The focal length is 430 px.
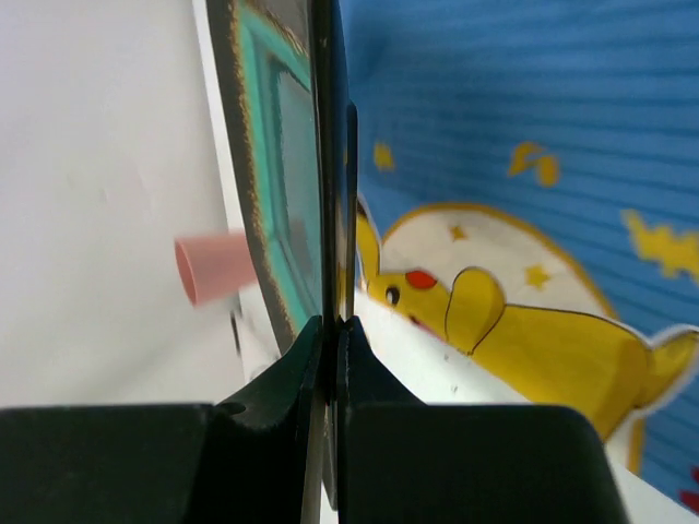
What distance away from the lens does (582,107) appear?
201mm

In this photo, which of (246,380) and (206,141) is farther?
(246,380)

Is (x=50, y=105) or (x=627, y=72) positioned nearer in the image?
(x=627, y=72)

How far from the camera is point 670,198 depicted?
0.180m

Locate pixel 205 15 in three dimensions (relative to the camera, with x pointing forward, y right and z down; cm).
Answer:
(61.1, -20.9, -35.7)

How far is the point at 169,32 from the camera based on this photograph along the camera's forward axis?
641mm

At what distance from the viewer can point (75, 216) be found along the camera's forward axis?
2.160 ft

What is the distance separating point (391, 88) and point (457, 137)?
0.072 metres

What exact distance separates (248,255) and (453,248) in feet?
0.965

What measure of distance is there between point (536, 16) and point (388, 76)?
0.401 feet

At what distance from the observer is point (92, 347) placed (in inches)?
29.12

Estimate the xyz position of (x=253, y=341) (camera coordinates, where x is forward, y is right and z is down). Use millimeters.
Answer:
(807, -183, 142)

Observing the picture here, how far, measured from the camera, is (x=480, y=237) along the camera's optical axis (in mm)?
278

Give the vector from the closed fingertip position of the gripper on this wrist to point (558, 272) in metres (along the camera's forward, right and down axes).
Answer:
(0.087, 0.119, -0.015)

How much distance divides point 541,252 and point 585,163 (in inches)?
2.20

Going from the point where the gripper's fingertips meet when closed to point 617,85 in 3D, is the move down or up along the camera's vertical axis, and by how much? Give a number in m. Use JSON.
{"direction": "up", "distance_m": 0.097}

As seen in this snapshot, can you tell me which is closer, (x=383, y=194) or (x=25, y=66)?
(x=383, y=194)

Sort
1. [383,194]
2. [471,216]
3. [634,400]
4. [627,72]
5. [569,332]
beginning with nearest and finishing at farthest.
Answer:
1. [627,72]
2. [634,400]
3. [569,332]
4. [471,216]
5. [383,194]

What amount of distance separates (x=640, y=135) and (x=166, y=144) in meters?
0.677

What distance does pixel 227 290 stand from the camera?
52.3cm

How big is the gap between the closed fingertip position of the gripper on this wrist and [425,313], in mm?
197

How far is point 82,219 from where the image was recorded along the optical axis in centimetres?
66.5

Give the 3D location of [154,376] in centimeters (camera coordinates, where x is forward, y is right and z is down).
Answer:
(82.1, -37.7, 21.2)

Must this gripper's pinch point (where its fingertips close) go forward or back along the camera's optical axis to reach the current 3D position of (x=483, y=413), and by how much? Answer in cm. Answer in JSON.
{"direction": "back", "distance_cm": 11.6}

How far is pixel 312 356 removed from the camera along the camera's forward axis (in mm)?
102

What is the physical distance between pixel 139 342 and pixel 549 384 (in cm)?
73.7

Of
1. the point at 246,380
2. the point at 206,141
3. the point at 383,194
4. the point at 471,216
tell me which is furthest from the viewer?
the point at 246,380
